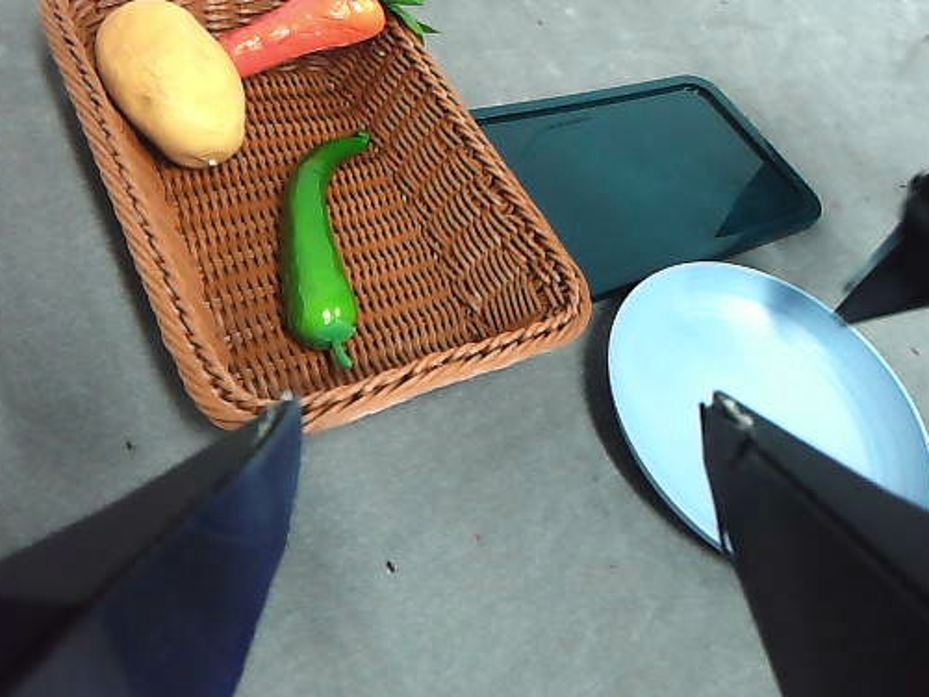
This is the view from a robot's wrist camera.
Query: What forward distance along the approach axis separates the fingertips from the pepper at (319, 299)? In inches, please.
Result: 9.5 inches
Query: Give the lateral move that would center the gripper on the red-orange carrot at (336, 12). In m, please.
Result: left: 0.098 meters
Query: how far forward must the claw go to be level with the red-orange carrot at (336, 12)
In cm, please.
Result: 39.0 centimeters
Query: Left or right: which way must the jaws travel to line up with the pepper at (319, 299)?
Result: left
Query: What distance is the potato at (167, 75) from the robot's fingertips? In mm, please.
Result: 341 millimeters
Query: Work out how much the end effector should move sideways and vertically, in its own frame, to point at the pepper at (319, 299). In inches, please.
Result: left: 3.4 inches / down: 3.3 inches
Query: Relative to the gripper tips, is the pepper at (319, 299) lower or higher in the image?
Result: higher
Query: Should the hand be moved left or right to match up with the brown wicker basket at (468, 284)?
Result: left
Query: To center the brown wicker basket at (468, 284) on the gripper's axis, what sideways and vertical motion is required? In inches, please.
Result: left: 0.8 inches / down: 4.1 inches
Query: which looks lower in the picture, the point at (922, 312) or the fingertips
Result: the fingertips
